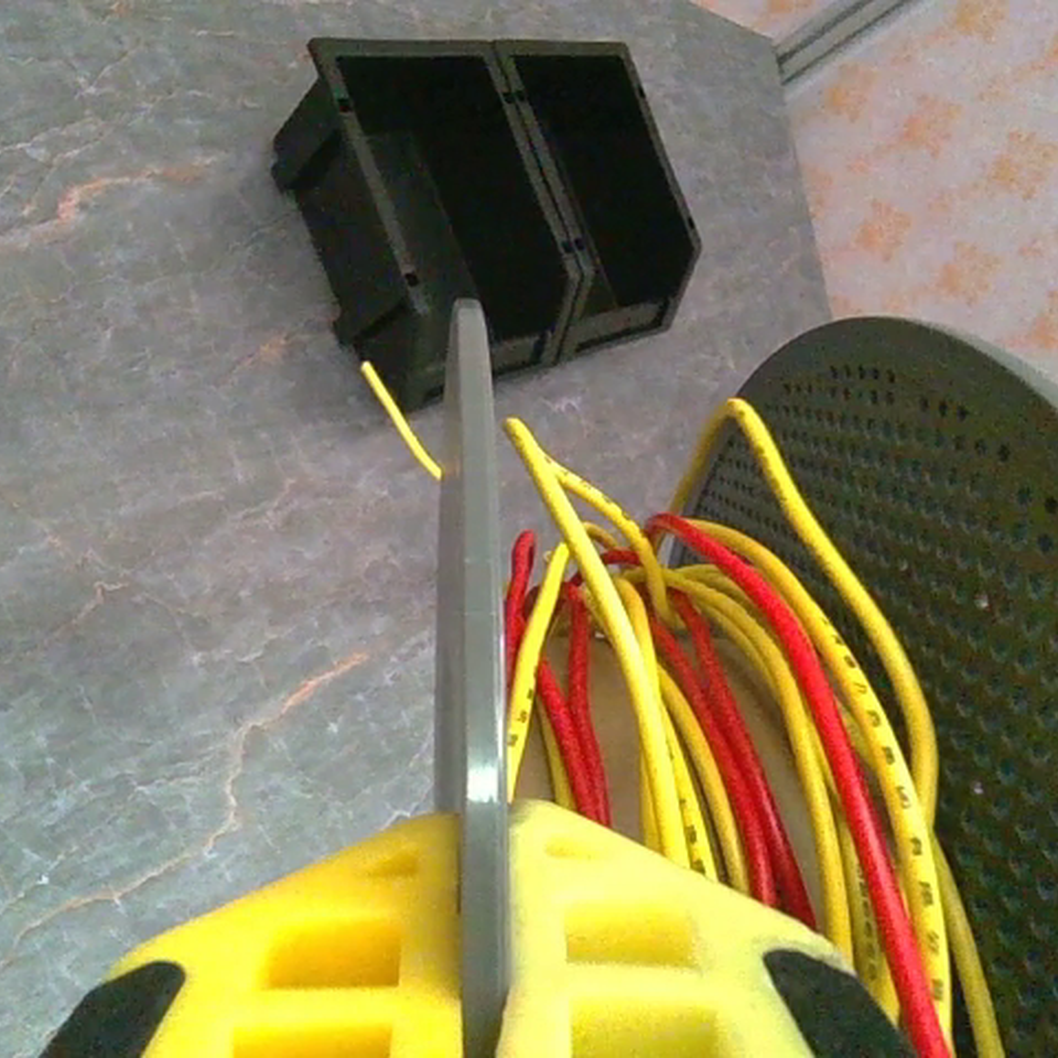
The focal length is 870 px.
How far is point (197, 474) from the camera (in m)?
0.42
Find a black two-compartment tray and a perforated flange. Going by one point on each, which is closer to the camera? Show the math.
Black two-compartment tray: pixel (486, 170), depth ≈ 50.5 cm
Perforated flange: pixel (1034, 571), depth ≈ 10.2 cm
Compare the depths: 10.2 < 50.5
Closer: perforated flange
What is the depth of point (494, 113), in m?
0.49
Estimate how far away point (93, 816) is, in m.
0.37
